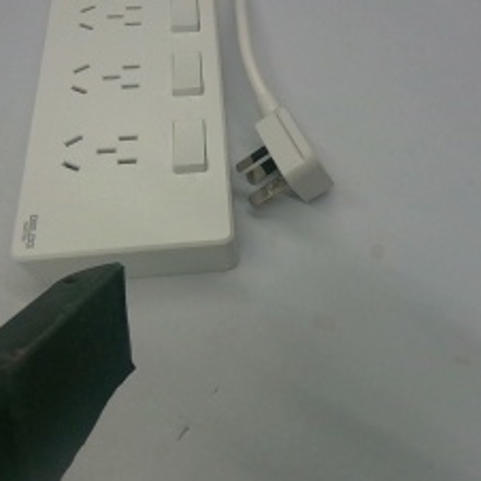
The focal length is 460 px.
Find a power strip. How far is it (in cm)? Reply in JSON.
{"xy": [124, 194], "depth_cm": 19.0}
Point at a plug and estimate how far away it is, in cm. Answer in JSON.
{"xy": [282, 164], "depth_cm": 19.2}
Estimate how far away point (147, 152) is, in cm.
20.0
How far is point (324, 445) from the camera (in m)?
0.172
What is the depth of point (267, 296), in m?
0.198
